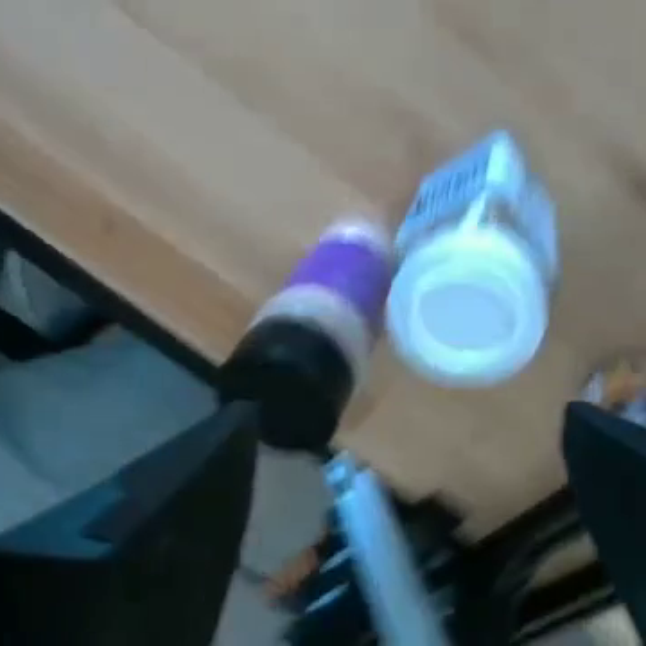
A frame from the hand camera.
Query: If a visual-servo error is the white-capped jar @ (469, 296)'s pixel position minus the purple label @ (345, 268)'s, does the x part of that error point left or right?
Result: right
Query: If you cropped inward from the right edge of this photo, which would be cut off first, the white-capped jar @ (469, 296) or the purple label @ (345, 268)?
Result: the white-capped jar
